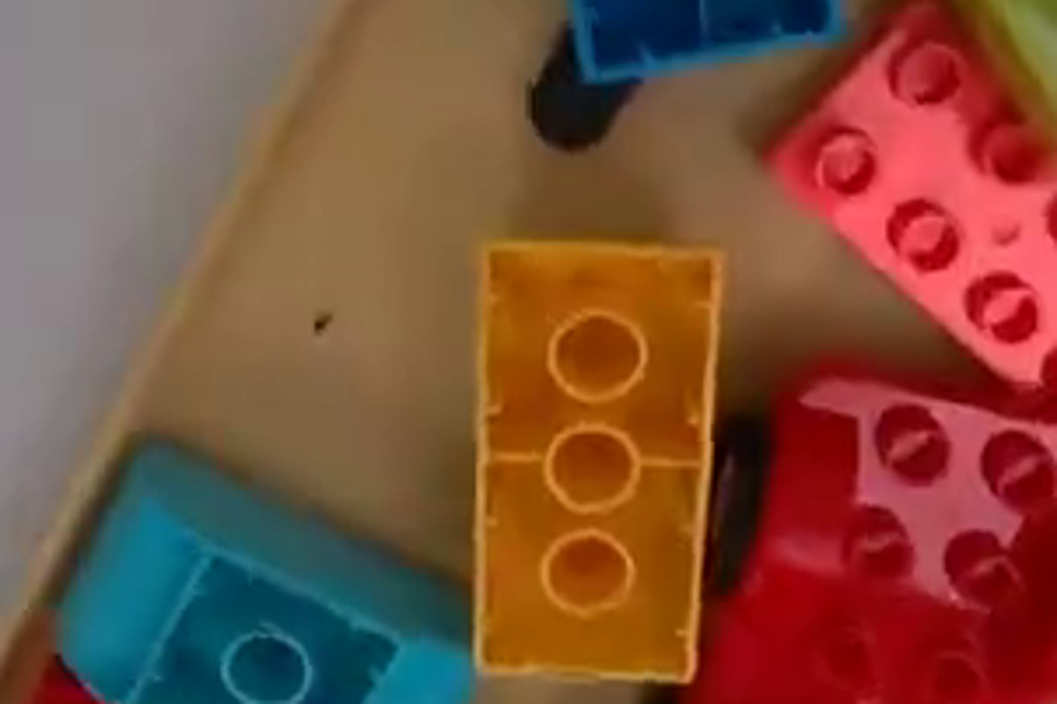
<question>Which is horizontally closer to the image's left edge, the orange block @ (596, 460) or the red car?</question>
<answer>The orange block.</answer>
<question>Suppose a camera move to centre the red car is too large. Which side of centre will the red car end up on, right or left?</question>
<answer>Left.</answer>
